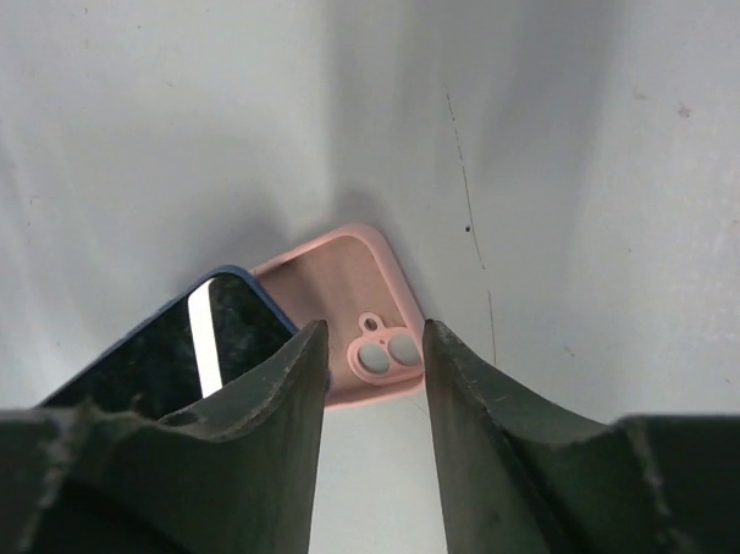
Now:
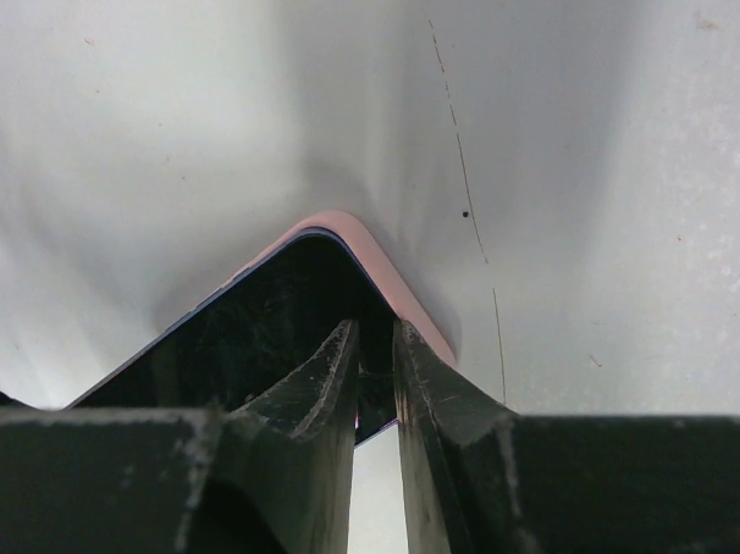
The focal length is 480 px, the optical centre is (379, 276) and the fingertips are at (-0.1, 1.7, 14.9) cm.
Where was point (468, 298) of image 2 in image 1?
[466, 297]
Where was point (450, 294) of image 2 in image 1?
[451, 293]
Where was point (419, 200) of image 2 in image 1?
[431, 217]
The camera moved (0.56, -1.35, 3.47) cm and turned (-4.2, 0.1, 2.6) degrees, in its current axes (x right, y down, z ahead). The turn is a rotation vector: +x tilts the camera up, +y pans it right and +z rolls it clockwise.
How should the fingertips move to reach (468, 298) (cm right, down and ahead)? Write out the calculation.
Match in image 1: (466, 297)
Lens distortion: small
Corrected for the turn = (466, 297) rotated by (4.2, -0.1, -2.6) degrees = (465, 258)
Parallax in y = 258 − 298 = -40 px
Pixels from centre = 258 − 276 = -18 px
Depth = (focal length × move down − pixels from centre × move ahead) ÷ parallax = (480 × (-1.35) − (-18) × 3.47) ÷ (-40) = (-648 − (-62.46)) ÷ (-40) = -585.54 ÷ (-40) = 14.6 cm
Right of the camera = (x − centre x) × depth ÷ focal length = (468 − 379) × 14.6 ÷ 480 = 2.7 cm
Down from the camera = (y − centre y) × depth ÷ focal length = (298 − 276) × 14.6 ÷ 480 = 0.7 cm
Offset = (right, down, depth) − fingertips = (2.7, 0.7, 14.6) − (-0.1, 1.7, 14.9) = (2.8, -1.0, -0.3) cm
If I closed now, would that point be between the fingertips? maybe
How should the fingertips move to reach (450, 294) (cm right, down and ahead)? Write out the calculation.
Match in image 1: (451, 293)
Lens distortion: small
Corrected for the turn = (451, 293) rotated by (4.2, -0.1, -2.6) degrees = (450, 255)
Parallax in y = 255 − 294 = -39 px
Pixels from centre = 255 − 276 = -21 px
Depth = (focal length × move down − pixels from centre × move ahead) ÷ parallax = (480 × (-1.35) − (-21) × 3.47) ÷ (-39) = (-648 − (-72.87)) ÷ (-39) = -575.13 ÷ (-39) = 14.7 cm
Right of the camera = (x − centre x) × depth ÷ focal length = (450 − 379) × 14.7 ÷ 480 = 2.2 cm
Down from the camera = (y − centre y) × depth ÷ focal length = (294 − 276) × 14.7 ÷ 480 = 0.6 cm
Offset = (right, down, depth) − fingertips = (2.2, 0.6, 14.7) − (-0.1, 1.7, 14.9) = (2.3, -1.1, -0.2) cm
If I closed now, would that point be between the fingertips? maybe
